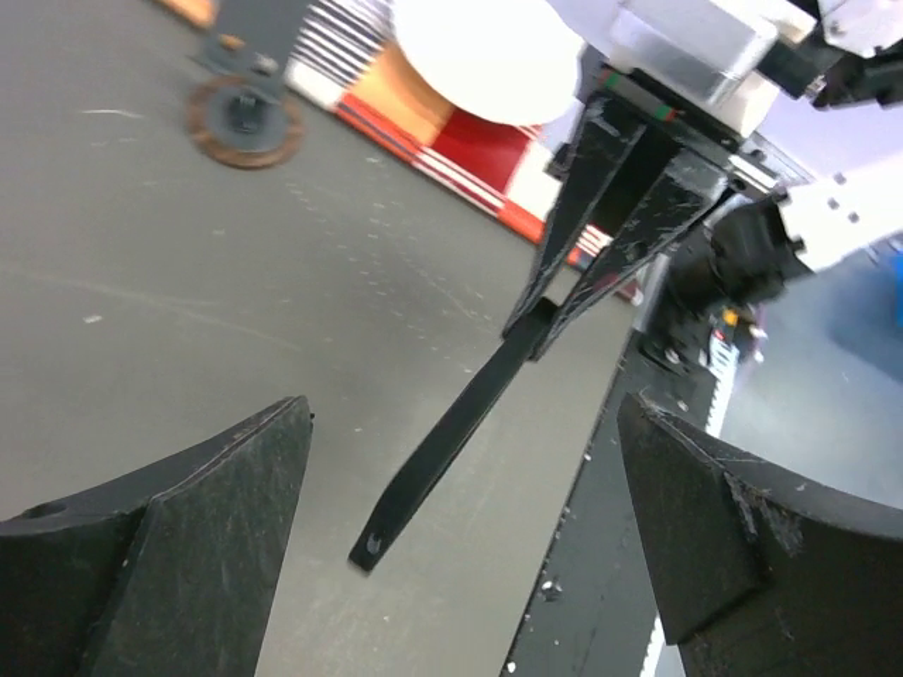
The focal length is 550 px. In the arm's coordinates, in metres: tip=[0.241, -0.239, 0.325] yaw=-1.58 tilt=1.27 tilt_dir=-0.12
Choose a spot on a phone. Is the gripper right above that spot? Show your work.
Phone: at (445, 452)
Spot straight below the gripper: (407, 452)
Gap right in the image ≈ 0.014 m
Gap up in the image ≈ 0.001 m
Image right, in the arm's axes = (cos(yaw), sin(yaw)) = (cos(-1.58), sin(-1.58)) = (-0.009, -1.000)
Image up, in the arm's axes = (-sin(yaw), cos(yaw)) = (1.000, -0.009)
Move = gap right × image right + gap up × image up = 0.014 × (-0.009, -1.000) + 0.001 × (1.000, -0.009) = (0.001, -0.014) m
Goal = tip + move = (0.241, -0.239) + (0.001, -0.014) = (0.242, -0.253) m
Distance to move = √(0.001² + (-0.014)²) = 0.014 m
Lined up (within 0.02 m)? 0.014 < 0.02, so yes
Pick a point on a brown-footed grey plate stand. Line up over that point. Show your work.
Brown-footed grey plate stand: at (247, 120)
Spot straight below the gripper: (407, 452)
Gap right in the image ≈ -0.107 m
Gap up in the image ≈ 0.318 m
Image right, in the arm's axes = (cos(yaw), sin(yaw)) = (cos(-1.58), sin(-1.58)) = (-0.009, -1.000)
Image up, in the arm's axes = (-sin(yaw), cos(yaw)) = (1.000, -0.009)
Move = gap right × image right + gap up × image up = -0.107 × (-0.009, -1.000) + 0.318 × (1.000, -0.009) = (0.319, 0.104) m
Goal = tip + move = (0.241, -0.239) + (0.319, 0.104) = (0.560, -0.135) m
Distance to move = √(0.319² + 0.104²) = 0.336 m
Already lined up (within 0.02 m)? 0.336 ≥ 0.02, so no
